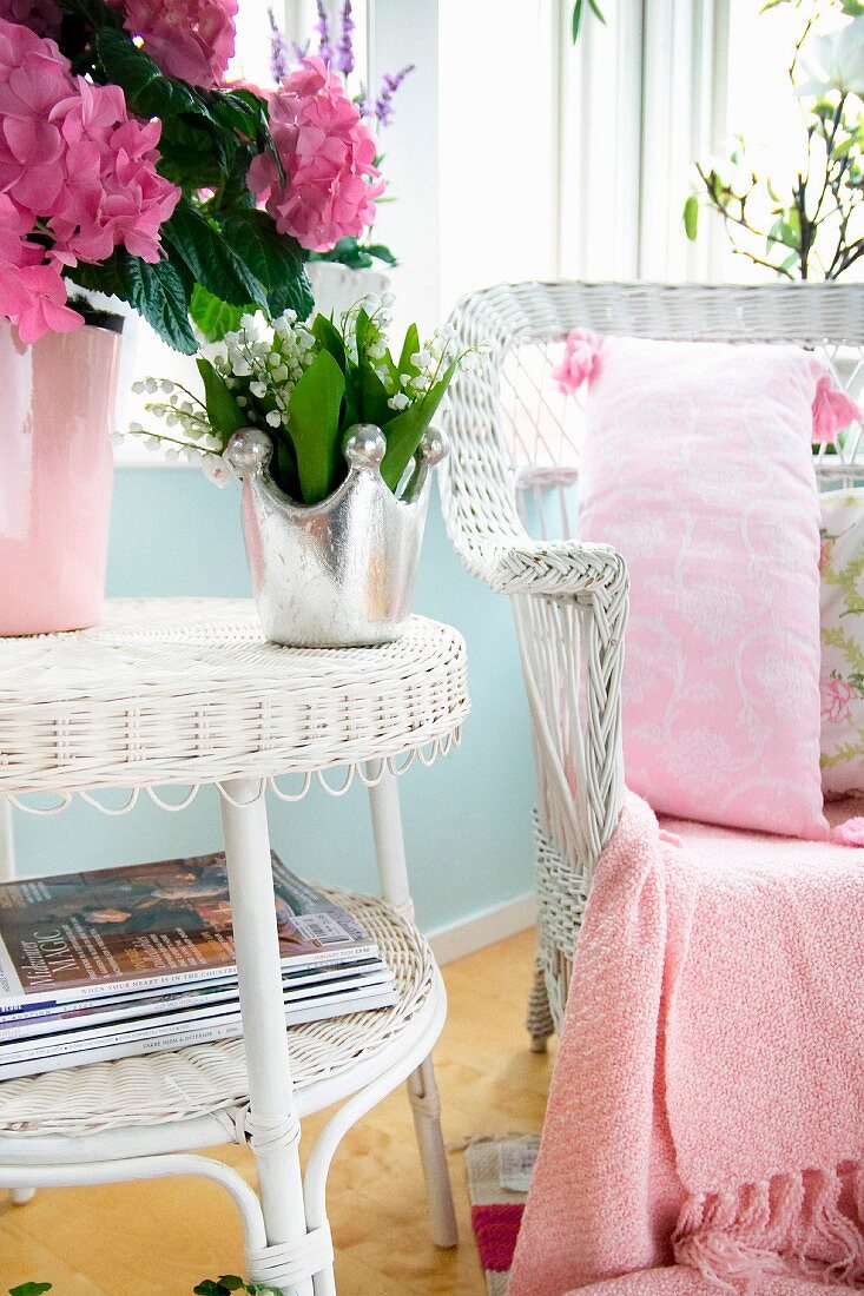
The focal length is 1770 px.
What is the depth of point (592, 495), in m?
1.621
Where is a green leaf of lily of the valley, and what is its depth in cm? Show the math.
Position in the image: (318, 428)
Opposite edges: (315, 503), (320, 351)
Size in pixels = sqrt((320 - 315)^2 + (503 - 351)^2) = 152 px
Physical size: about 9.9 cm
Depth = focal length * physical size / size in pixels = 1770 * 9.9 / 152 = 115.3 cm
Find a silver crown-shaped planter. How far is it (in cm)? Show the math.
Position in the image: (335, 543)
Opposite edges: (317, 647), (358, 424)
Size in pixels = sqrt((358 - 317)^2 + (647 - 424)^2) = 227 px
Physical size: about 15.0 cm
Depth = focal length * physical size / size in pixels = 1770 * 15.0 / 227 = 117.0 cm
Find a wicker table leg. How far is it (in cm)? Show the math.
Position in the image: (423, 1073)
Opposite edges: (384, 774), (447, 1244)
Size in pixels = sqrt((447 - 384)^2 + (1244 - 774)^2) = 474 px
Physical size: about 38.9 cm
Depth = focal length * physical size / size in pixels = 1770 * 38.9 / 474 = 145.3 cm
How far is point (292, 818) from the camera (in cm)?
184.3
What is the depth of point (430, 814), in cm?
203.2
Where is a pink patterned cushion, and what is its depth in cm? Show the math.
Position in the image: (712, 572)
Opposite edges: (688, 342), (744, 825)
Size in pixels = sqrt((744 - 688)^2 + (825 - 342)^2) = 486 px
Physical size: about 42.9 cm
Depth = focal length * physical size / size in pixels = 1770 * 42.9 / 486 = 156.2 cm
